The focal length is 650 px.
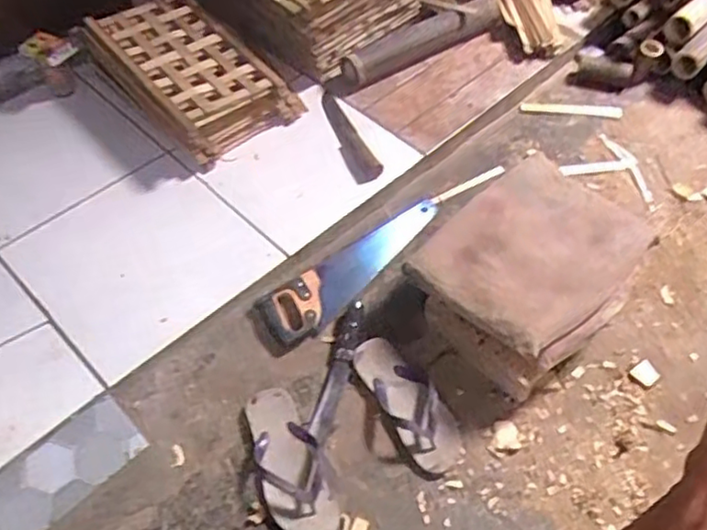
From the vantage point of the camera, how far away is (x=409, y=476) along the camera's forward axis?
3.419 ft

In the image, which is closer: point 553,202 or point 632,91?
point 553,202

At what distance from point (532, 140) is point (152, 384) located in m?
0.96

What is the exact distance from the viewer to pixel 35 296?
3.715 feet

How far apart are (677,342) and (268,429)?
2.466 ft

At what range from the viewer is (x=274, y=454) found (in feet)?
3.39

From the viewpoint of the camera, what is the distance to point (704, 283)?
1247 millimetres

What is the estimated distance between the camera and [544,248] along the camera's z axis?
3.668 ft

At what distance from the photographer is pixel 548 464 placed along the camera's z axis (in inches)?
42.09

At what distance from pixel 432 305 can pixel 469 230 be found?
155 mm

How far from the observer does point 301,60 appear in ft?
4.43

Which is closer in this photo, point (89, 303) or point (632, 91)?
point (89, 303)

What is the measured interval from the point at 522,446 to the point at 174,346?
2.026 ft

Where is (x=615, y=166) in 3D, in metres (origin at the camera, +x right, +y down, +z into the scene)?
(0.580, -0.217, 1.439)

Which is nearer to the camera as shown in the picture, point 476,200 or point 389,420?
point 389,420

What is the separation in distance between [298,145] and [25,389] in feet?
2.42

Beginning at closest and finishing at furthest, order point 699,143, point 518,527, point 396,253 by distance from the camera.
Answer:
point 518,527 < point 396,253 < point 699,143

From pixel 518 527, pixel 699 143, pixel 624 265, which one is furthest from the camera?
pixel 699 143

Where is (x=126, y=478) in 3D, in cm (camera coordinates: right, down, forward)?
(-35.2, 33.0, 99.6)

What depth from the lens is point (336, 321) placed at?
1.17 m

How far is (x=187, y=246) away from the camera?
1184mm

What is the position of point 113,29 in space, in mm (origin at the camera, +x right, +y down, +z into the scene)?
(-488, -477, 1313)

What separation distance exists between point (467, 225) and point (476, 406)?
31.5 cm
